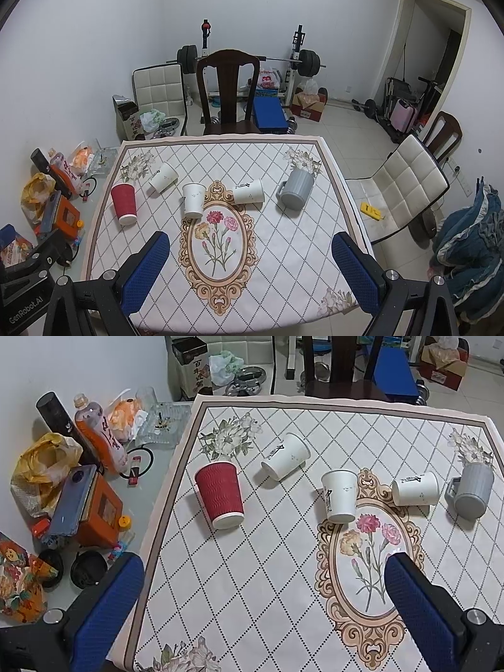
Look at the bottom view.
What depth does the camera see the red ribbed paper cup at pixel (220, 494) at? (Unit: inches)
about 20.9 inches
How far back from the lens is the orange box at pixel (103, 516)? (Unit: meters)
about 0.518 meters
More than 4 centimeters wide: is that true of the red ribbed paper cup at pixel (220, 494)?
yes
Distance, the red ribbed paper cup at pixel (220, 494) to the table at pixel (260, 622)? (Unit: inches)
about 9.4 inches
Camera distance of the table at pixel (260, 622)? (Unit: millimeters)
about 447 millimeters
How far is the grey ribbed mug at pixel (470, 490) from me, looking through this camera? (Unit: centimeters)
about 48.9 centimeters
